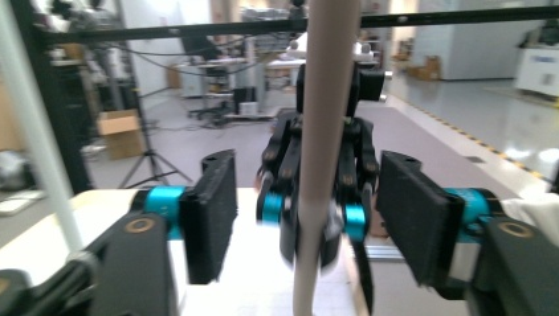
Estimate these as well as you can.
From the viewpoint of this photo, the surface at (317, 109) is 0.08 meters away.
From the viewpoint of this photo, the surface at (32, 183) is 1.97 meters away.
From the viewpoint of this photo, the surface at (66, 64) is 2.88 meters away.
From the viewpoint of this photo, the surface at (497, 54) is 4.71 meters away.
From the viewpoint of this photo, the surface at (500, 168) is 2.23 meters away.
From the viewpoint of this photo, the surface at (469, 237) is 0.07 meters away.
A string stretched from the surface at (317, 109) to the surface at (497, 54) would measure 6.09 meters.
In this image, the depth of the surface at (427, 152) is roughly 2.58 meters.
